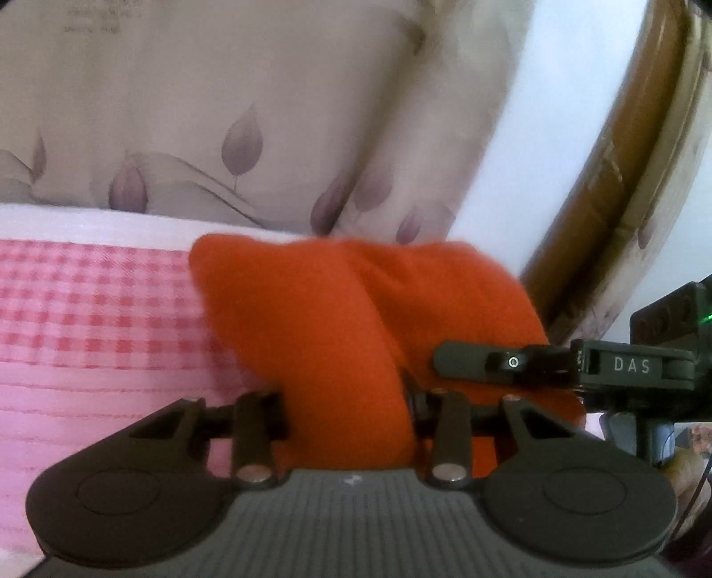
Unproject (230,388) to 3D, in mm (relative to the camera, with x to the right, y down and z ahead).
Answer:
(-85, 64, 214)

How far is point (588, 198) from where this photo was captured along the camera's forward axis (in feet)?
2.641

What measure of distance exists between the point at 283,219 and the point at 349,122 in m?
0.166

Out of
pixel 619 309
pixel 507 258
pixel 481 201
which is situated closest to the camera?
pixel 481 201

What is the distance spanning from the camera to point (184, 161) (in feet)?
1.127

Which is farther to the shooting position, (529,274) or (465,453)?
(529,274)

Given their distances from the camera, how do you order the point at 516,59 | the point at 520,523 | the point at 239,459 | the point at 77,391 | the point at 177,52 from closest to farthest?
the point at 520,523 < the point at 239,459 < the point at 77,391 < the point at 177,52 < the point at 516,59

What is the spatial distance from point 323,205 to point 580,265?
104.8 centimetres

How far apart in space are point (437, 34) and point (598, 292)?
1101mm

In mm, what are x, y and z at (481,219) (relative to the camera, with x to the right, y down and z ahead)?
(266, -160, 645)

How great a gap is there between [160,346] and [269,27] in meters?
0.347

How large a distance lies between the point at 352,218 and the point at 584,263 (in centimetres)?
104.4

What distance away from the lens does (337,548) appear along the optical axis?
4.0 centimetres

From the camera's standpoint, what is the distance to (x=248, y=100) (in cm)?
33.0

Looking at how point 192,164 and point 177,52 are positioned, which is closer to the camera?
point 177,52

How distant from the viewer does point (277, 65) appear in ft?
1.027

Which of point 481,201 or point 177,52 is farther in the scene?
point 481,201

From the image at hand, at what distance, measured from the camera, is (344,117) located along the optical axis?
0.395m

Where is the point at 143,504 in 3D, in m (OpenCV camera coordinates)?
(-0.038, 0.038, 0.043)

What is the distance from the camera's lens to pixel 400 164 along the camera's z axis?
0.435 metres

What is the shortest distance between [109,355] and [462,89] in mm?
529

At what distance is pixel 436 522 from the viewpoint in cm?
4.5

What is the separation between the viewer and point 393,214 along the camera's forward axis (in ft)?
1.693
